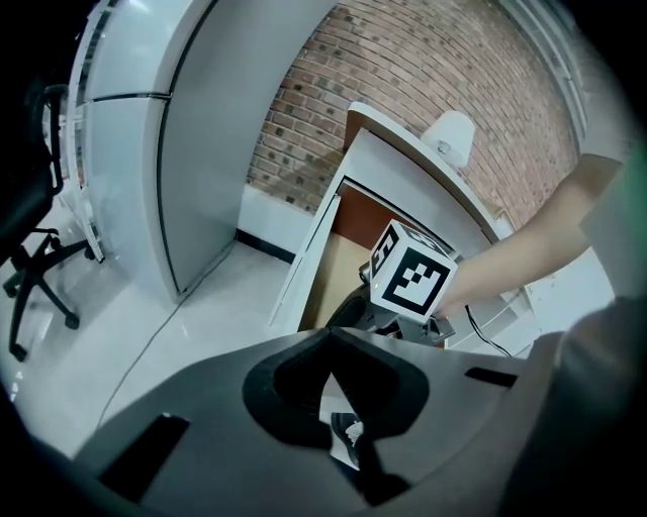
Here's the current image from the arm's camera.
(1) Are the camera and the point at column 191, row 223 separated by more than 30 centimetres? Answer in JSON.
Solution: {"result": true}
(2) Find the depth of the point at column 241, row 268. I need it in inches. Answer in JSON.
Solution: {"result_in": 30.2}
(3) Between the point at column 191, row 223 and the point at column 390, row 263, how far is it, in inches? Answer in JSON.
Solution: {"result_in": 24.0}
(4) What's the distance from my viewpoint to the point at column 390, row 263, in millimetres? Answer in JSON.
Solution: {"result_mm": 122}
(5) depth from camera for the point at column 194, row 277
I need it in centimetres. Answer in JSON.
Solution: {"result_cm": 56.1}
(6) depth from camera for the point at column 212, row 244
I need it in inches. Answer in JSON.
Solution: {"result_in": 25.2}
